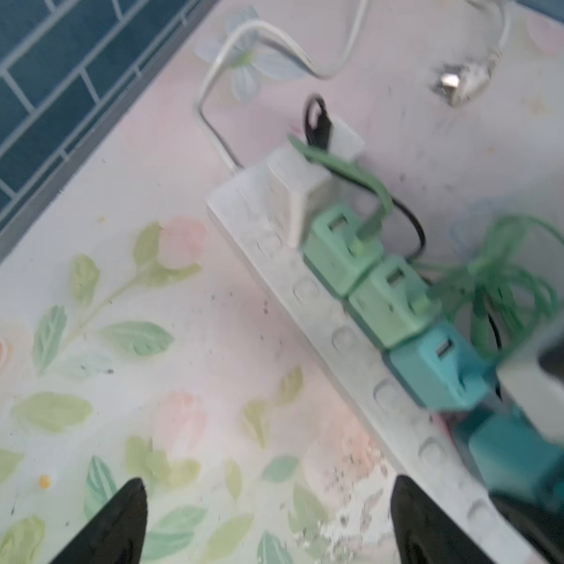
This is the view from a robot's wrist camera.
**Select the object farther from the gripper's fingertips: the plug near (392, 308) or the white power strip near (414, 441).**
the white power strip

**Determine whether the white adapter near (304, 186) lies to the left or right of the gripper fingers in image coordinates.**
right

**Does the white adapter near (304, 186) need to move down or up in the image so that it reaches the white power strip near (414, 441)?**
down

